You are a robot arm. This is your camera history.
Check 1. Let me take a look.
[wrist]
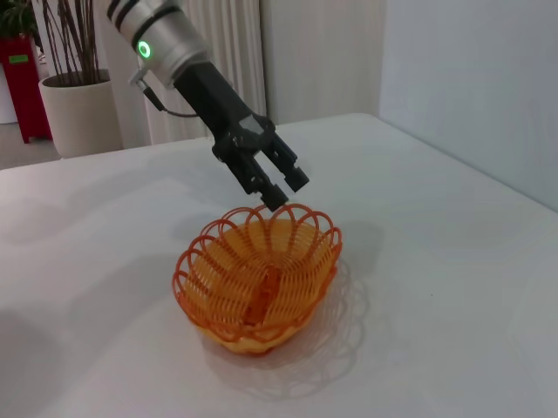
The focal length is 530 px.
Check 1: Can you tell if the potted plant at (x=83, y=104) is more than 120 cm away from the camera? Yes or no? yes
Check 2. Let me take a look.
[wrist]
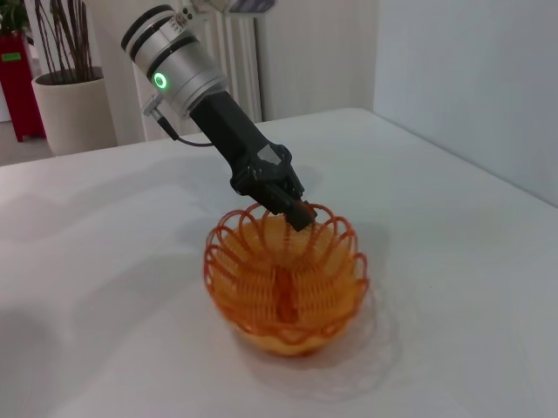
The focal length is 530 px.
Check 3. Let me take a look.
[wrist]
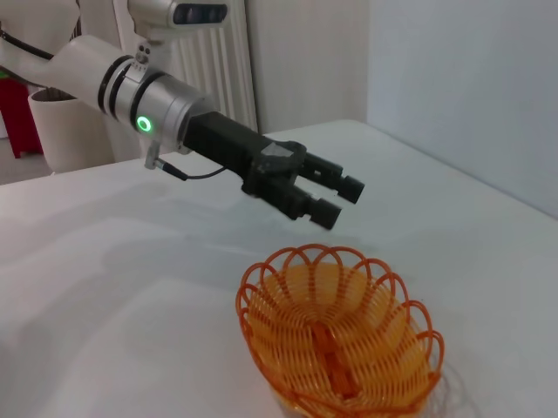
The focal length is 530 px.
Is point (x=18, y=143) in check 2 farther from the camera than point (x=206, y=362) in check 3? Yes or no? yes
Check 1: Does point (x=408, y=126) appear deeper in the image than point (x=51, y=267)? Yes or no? yes
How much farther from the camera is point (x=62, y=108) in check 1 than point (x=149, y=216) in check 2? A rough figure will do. 120 cm
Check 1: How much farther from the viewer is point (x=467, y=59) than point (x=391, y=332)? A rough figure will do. 25 cm
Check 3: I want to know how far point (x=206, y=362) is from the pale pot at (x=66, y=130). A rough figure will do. 160 cm
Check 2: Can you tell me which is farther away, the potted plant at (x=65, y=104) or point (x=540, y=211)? the potted plant at (x=65, y=104)
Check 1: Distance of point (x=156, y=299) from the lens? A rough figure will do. 45 cm
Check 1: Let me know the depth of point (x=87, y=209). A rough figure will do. 61 cm
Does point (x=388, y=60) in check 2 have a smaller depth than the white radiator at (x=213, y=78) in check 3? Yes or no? yes
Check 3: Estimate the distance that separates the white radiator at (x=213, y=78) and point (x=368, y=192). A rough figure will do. 120 cm
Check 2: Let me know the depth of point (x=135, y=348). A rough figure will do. 39 cm
